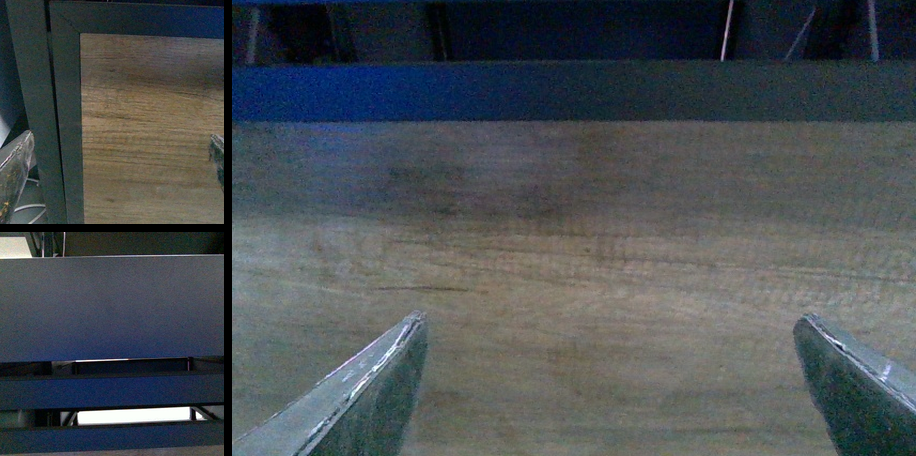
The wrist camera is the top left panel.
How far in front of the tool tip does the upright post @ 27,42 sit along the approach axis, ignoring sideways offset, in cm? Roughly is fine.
about 13 cm
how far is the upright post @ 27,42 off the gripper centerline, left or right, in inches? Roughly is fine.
left: 3 in
